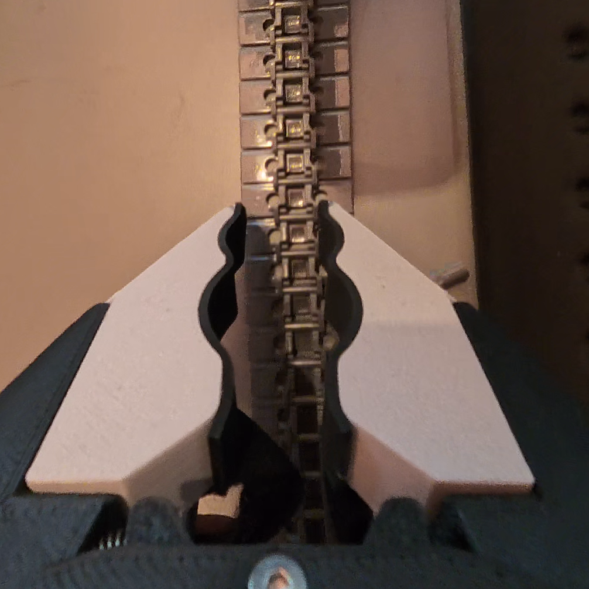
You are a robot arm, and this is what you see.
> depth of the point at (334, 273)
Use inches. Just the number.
4.1
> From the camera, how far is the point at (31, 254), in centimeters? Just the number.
17.0
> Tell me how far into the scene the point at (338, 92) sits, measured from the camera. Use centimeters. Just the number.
15.8
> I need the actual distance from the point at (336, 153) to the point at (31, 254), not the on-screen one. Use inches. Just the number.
4.6
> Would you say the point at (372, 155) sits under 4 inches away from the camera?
No
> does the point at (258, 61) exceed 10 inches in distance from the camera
No
